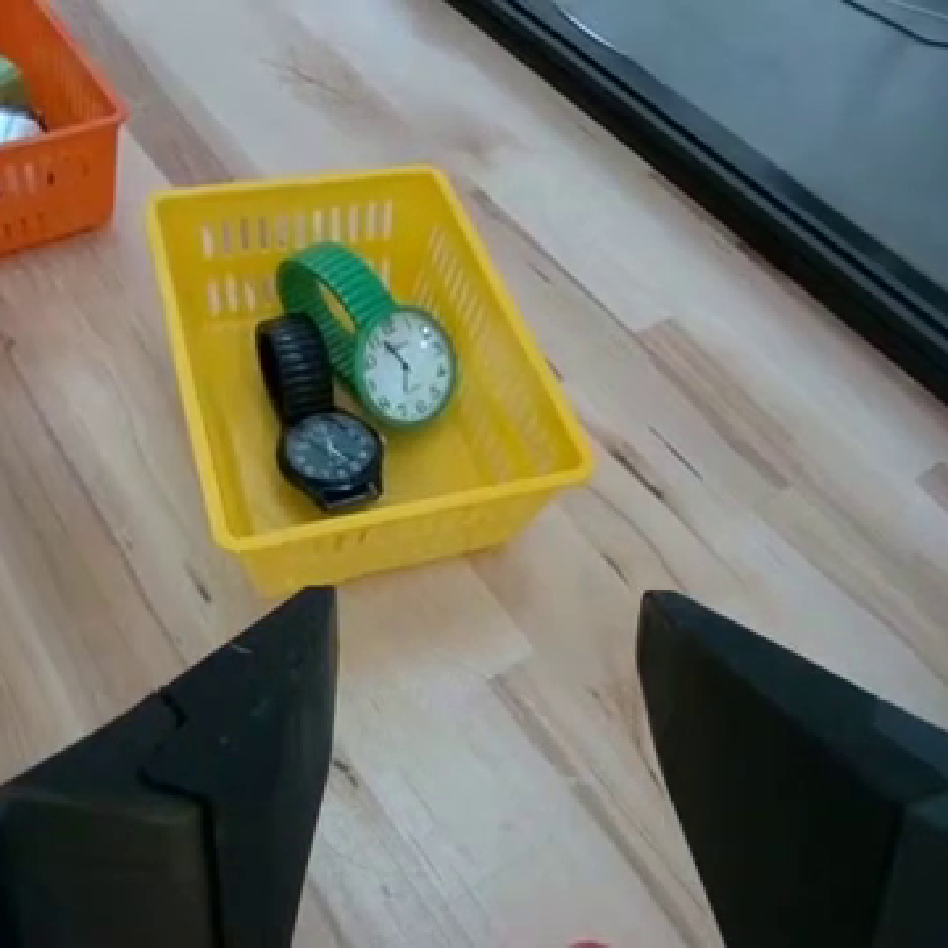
1. Should an alarm that triggers when the black watch at column 322, row 420 is right of the gripper in the camera view stay silent?
Yes.
2. Suppose a half-photo thumbnail must include the black watch at column 322, row 420. Which half, right or left, should it show?
Left.
